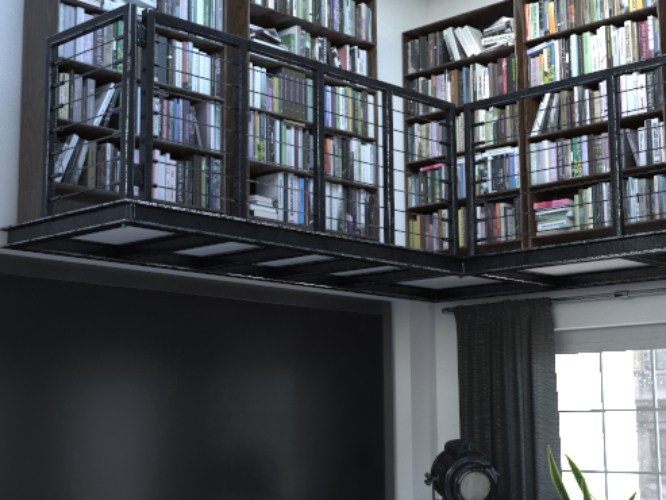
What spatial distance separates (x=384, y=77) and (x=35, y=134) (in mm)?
2774

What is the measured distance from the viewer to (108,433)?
5840 millimetres

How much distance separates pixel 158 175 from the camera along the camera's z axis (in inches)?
227

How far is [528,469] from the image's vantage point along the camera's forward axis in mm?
6887

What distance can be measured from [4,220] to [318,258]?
1679 millimetres

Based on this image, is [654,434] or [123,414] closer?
[123,414]

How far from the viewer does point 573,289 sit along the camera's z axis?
699 cm

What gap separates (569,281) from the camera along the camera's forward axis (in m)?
6.95

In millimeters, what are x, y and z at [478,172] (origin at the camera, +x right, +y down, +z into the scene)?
(862, -462, 7184)

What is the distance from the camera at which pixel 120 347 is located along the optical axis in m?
5.95

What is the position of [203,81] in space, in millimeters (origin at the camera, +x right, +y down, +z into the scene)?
(-656, -851, 6018)

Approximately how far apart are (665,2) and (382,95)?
1686 mm

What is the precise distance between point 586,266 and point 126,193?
292 centimetres

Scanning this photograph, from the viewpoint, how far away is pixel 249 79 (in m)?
6.24

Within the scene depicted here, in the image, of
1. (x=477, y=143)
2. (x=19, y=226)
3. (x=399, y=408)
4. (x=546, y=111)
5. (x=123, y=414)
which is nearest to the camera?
(x=19, y=226)

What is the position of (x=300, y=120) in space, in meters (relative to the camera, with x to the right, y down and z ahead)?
(-0.18, -0.70, 6.51)

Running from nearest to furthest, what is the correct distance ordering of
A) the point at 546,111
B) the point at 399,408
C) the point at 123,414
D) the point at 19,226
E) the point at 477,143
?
the point at 19,226
the point at 123,414
the point at 477,143
the point at 546,111
the point at 399,408

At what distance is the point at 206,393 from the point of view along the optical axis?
20.8ft

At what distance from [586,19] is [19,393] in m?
3.72

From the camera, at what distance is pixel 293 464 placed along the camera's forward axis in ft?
22.1

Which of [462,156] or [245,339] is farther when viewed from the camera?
[462,156]

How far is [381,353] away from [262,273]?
124cm

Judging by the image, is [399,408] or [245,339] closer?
[245,339]
